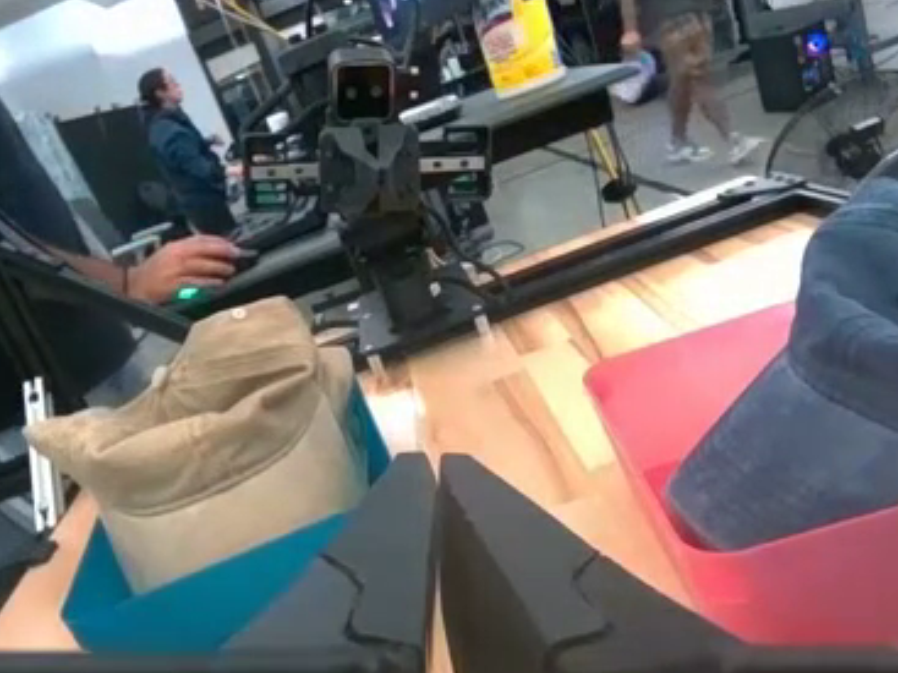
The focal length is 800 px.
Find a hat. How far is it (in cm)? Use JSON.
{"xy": [216, 466], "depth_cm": 44.2}
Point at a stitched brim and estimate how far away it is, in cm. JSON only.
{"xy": [798, 466], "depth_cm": 30.9}
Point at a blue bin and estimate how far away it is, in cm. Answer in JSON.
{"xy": [196, 613], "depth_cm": 41.9}
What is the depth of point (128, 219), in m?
4.989
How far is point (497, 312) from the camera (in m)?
0.770
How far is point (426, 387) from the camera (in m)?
0.682
